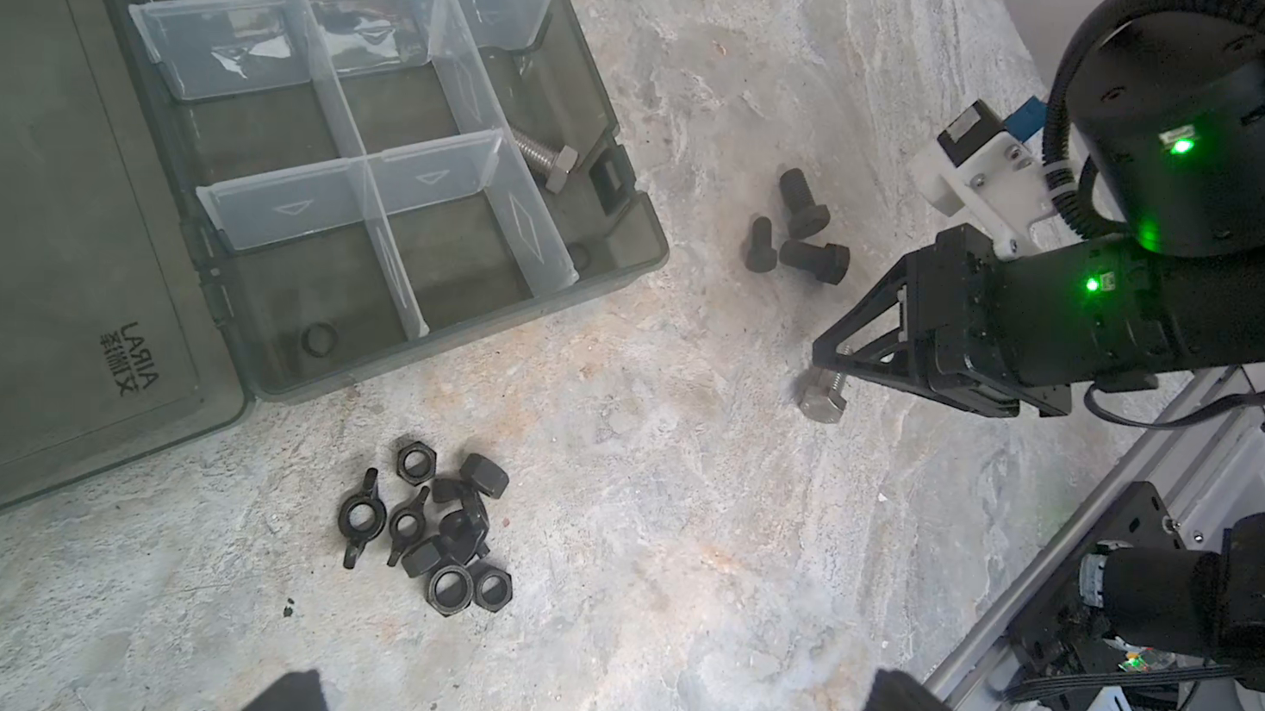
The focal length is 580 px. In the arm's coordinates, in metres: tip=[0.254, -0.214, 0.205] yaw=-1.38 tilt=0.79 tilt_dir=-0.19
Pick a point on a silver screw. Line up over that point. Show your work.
Silver screw: pixel (547, 157)
Spot straight below the gripper: (444, 589)
Error right in the picture: about 0.041 m
Error up in the picture: about 0.212 m
Picture right, in the arm's axes = (cos(yaw), sin(yaw)) = (cos(-1.38), sin(-1.38)) = (0.190, -0.982)
Picture up, in the arm's axes = (-sin(yaw), cos(yaw)) = (0.982, 0.190)
Move = error right * picture right + error up * picture up = 0.041 * (0.190, -0.982) + 0.212 * (0.982, 0.190) = (0.216, 0.000) m
New position = tip + move = (0.254, -0.214) + (0.216, 0.000) = (0.470, -0.214) m
Distance to move = sqrt(0.216^2 + 0.000^2) = 0.216 m
Lined up before the move (within 0.02 m)? 0.216 >= 0.02, so no
